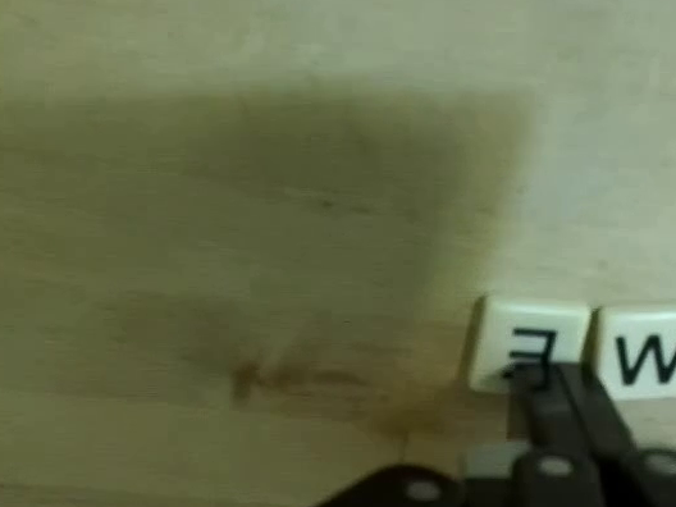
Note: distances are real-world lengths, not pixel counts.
Input: How far apart, point to point, are the spot at pixel column 33, row 224 and the spot at pixel column 414, row 361? Answer in a sentence.
Output: The segment joining the spot at pixel column 33, row 224 and the spot at pixel column 414, row 361 has a length of 6.9 cm.
Input: The spot at pixel column 255, row 487 or the spot at pixel column 33, row 224, which one's closer? Answer in a sentence.
Output: Between the spot at pixel column 33, row 224 and the spot at pixel column 255, row 487, the lens is nearest to the spot at pixel column 33, row 224.
Input: how far away is the spot at pixel column 316, row 31 from the camera in this shot
Answer in a sentence.
Output: The spot at pixel column 316, row 31 has a depth from the camera of 14.1 cm.
